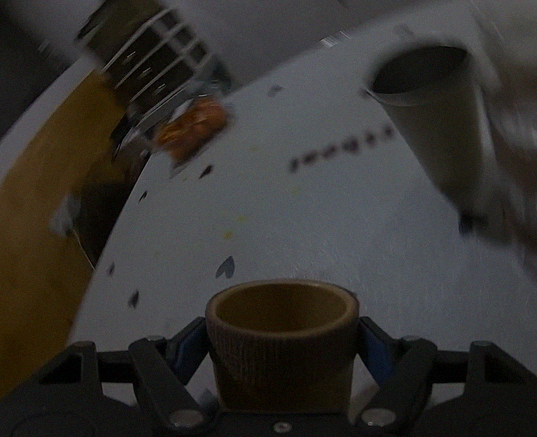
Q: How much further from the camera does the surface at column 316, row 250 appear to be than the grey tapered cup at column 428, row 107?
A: by 4.6 inches
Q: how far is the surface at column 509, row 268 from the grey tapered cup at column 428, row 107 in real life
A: That's roughly 4.7 inches.
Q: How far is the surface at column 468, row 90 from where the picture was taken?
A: It's about 6.6 inches away.
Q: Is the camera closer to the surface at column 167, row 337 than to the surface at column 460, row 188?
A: No
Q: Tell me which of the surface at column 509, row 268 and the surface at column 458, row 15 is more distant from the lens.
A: The surface at column 458, row 15 is further.
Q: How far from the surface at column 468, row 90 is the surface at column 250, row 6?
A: I'd say 45.9 inches.
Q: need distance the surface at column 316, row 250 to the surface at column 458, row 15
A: Somewhere around 17.6 inches.
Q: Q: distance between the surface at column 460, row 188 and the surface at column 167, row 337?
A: Estimated: 13.5 inches.
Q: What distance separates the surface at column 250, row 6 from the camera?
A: It's 41.7 inches away.
